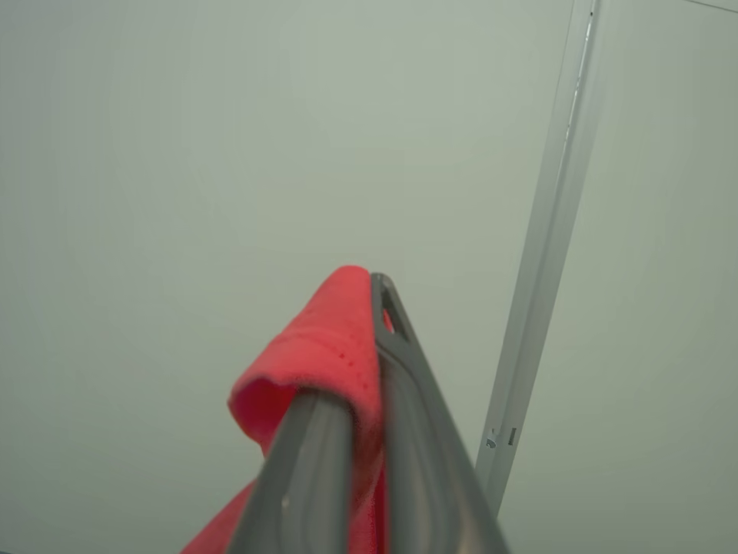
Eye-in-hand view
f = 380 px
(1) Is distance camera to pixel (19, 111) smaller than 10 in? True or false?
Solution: false
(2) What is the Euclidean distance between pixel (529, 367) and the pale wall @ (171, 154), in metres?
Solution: The distance is about 0.675 m.
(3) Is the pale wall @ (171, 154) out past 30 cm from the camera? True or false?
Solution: true
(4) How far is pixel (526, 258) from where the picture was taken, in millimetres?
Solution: About 606 mm.
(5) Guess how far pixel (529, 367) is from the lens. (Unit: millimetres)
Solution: Pixel (529, 367) sits about 655 mm away.
